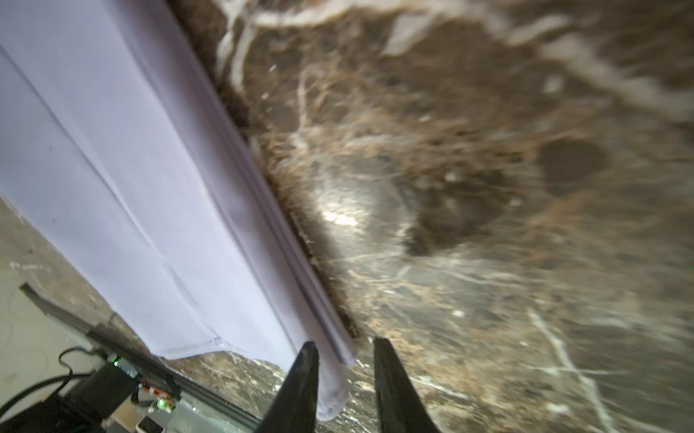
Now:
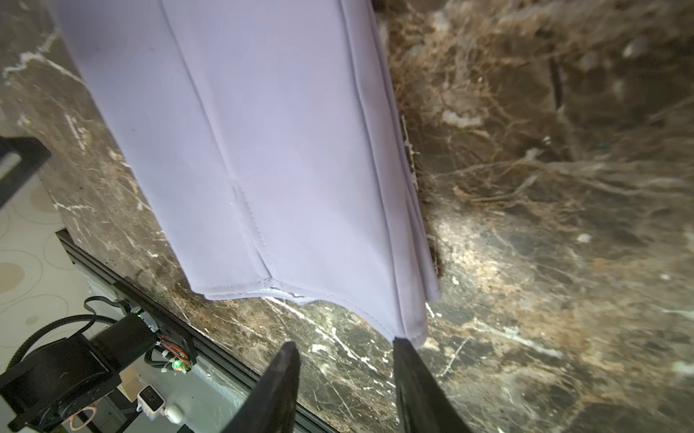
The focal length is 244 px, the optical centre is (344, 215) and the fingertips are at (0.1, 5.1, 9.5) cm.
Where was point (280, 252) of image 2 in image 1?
[218, 318]
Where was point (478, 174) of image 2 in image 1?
[364, 261]
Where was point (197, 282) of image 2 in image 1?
[153, 346]
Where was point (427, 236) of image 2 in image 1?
[335, 307]
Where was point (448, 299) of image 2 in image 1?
[370, 354]
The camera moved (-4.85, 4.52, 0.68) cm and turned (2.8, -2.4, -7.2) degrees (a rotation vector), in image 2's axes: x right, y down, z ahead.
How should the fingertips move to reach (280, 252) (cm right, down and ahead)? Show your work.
In image 1: (218, 318)
Lens distortion: small
Without the rotation = (218, 318) rotated by (-2.8, 2.4, 7.2) degrees = (216, 314)
Shift in x = 216 − 280 = -64 px
Pixels from centre = 216 − 344 = -128 px
Depth = (focal length × move right − pixels from centre × move ahead) ÷ shift = (244 × (-4.85) − (-128) × 0.68) ÷ (-64) = (-1183.4 − (-87.04)) ÷ (-64) = -1096.36 ÷ (-64) = 17.1 cm
Right of the camera ≈ -4.5 cm
Down from the camera ≈ 2.4 cm
Offset = (right, down, depth) − fingertips = (-4.5, 2.4, 17.1) − (0.1, 5.1, 9.5) = (-4.6, -2.7, 7.6) cm
Would the fingertips close on that exact spot? no
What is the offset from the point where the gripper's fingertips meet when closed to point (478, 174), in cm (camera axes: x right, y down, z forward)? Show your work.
In image 1: (364, 261)
Lens distortion: small
Without the rotation = (364, 261) rotated by (-2.8, 2.4, 7.2) degrees = (368, 276)
Shift in x = 368 − 478 = -110 px
Pixels from centre = 368 − 344 = 24 px
Depth = (focal length × move right − pixels from centre × move ahead) ÷ shift = (244 × (-4.85) − 24 × 0.68) ÷ (-110) = (-1183.4 − 16.32) ÷ (-110) = -1199.72 ÷ (-110) = 10.9 cm
Right of the camera = (x − centre x) × depth ÷ focal length = (478 − 344) × 10.9 ÷ 244 = 6.0 cm
Down from the camera = (y − centre y) × depth ÷ focal length = (174 − 215) × 10.9 ÷ 244 = -1.8 cm
Offset = (right, down, depth) − fingertips = (6.0, -1.8, 10.9) − (0.1, 5.1, 9.5) = (5.9, -6.9, 1.4) cm
Would the fingertips close on that exact spot? no
